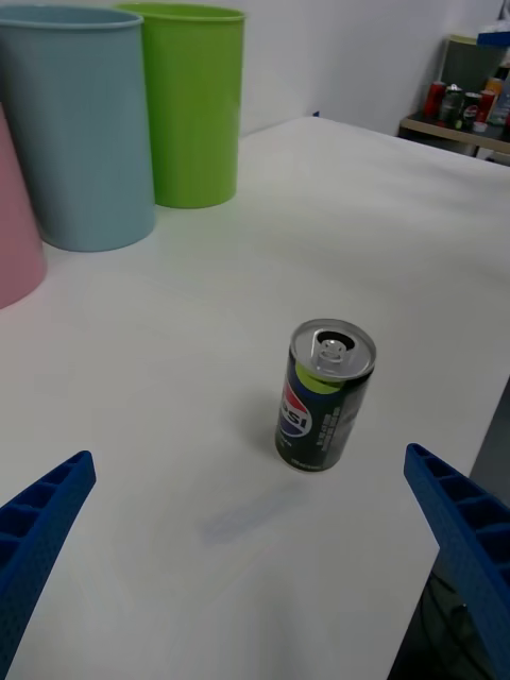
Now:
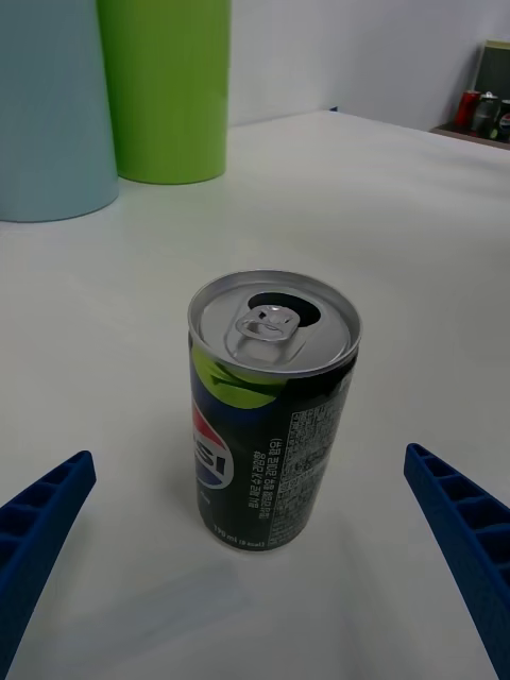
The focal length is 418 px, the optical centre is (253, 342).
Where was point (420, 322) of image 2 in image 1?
[400, 323]
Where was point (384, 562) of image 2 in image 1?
[386, 473]
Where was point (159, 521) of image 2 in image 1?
[256, 459]
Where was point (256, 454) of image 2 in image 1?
[326, 415]
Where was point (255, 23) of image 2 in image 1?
[250, 50]
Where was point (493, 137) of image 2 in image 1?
[458, 128]
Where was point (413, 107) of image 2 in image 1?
[386, 102]
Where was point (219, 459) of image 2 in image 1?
[303, 420]
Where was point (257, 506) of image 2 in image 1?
[321, 443]
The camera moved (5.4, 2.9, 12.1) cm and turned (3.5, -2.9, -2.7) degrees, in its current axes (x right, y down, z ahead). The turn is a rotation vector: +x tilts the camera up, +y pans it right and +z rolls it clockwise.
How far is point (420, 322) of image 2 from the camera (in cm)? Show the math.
Same point in image 1: (400, 323)
Lens distortion: small
Without the rotation = (400, 323) rotated by (-3.5, 2.9, 2.7) degrees = (424, 356)
Shift in y = 356 - 322 = 34 px
Pixels from centre = 356 - 342 = 14 px
Depth = (focal length * move down - pixels from centre * move ahead) / shift = (418 * 2.9 - 14 * 12.1) / 34 = (1212.2 - 169.4) / 34 = 1042.8 / 34 = 30.7 cm
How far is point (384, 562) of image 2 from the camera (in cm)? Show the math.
Same point in image 1: (386, 473)
Lens distortion: small
Without the rotation = (386, 473) rotated by (-3.5, 2.9, 2.7) degrees = (406, 511)
Shift in y = 511 - 562 = -51 px
Pixels from centre = 511 - 342 = 169 px
Depth = (focal length * move down - pixels from centre * move ahead) / shift = (418 * 2.9 - 169 * 12.1) / (-51) = (1212.2 - 2044.9) / (-51) = -832.7 / (-51) = 16.3 cm
